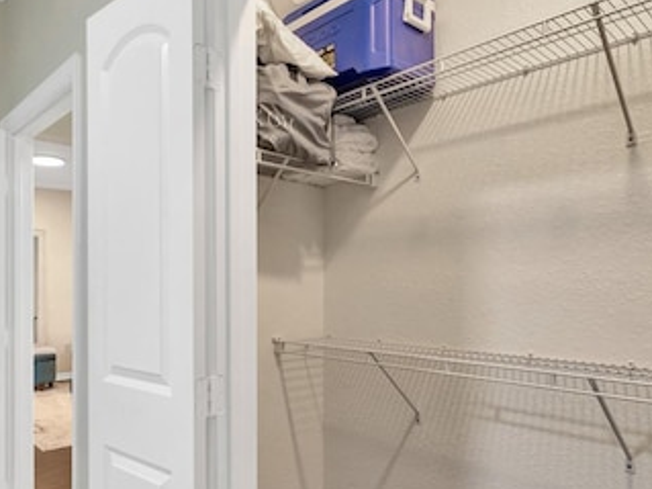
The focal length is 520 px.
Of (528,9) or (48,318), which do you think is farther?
(48,318)

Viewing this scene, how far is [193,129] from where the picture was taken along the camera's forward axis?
45.1 inches

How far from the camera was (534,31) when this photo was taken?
186cm

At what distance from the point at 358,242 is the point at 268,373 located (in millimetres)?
667

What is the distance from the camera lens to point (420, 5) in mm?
2008

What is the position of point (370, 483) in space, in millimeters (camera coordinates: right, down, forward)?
(169, 997, 2136)

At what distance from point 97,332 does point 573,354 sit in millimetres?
1441

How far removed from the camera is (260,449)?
6.65ft

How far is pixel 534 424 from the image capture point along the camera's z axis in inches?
70.2

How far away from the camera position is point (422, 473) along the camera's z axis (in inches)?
79.0

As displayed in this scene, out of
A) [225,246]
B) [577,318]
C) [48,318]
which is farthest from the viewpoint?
[48,318]

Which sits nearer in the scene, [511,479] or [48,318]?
[511,479]

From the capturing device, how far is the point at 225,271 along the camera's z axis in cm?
120

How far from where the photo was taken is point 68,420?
4.40 metres

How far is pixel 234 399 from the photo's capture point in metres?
1.19

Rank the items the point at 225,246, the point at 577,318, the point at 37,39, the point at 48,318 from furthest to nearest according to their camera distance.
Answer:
the point at 48,318 > the point at 37,39 > the point at 577,318 > the point at 225,246

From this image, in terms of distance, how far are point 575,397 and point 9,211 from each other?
2.43m

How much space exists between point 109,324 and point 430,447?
1.31 meters

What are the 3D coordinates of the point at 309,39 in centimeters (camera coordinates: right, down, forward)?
(-9, -77, 205)

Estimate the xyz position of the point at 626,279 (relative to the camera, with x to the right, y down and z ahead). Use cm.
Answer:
(84, 11, 166)

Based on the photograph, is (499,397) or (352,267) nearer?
(499,397)

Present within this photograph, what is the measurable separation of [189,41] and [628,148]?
4.22 feet

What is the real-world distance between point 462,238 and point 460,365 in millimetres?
452
